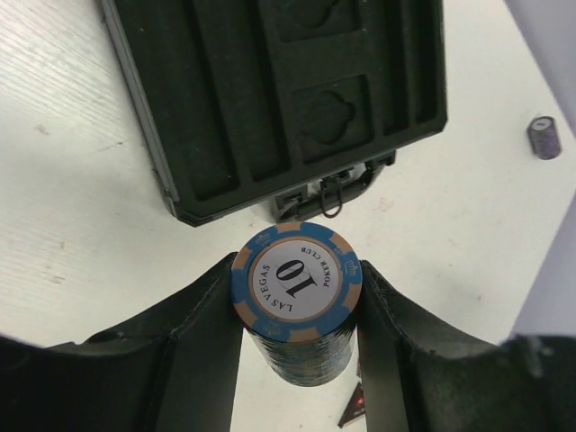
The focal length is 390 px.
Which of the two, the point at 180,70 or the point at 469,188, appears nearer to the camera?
the point at 180,70

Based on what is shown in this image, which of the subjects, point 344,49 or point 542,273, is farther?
point 542,273

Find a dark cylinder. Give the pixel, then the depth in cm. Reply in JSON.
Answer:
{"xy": [544, 137], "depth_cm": 62.8}

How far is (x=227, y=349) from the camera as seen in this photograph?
11.3 cm

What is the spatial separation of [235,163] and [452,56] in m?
0.36

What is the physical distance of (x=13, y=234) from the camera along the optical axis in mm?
309

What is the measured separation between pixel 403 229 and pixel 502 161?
0.797 ft

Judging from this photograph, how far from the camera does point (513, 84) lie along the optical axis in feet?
1.95

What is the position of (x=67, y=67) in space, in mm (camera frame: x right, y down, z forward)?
(-164, -111, 302)

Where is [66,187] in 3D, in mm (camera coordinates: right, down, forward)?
(-175, -22, 319)

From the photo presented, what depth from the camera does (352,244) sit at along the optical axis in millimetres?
494

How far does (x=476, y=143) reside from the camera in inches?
22.82

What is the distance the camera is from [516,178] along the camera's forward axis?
0.66m

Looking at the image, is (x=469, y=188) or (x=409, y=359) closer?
(x=409, y=359)

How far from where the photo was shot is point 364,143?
401 millimetres

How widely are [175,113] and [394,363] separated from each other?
273 mm

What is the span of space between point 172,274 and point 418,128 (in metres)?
0.31

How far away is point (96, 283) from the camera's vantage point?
13.68 inches
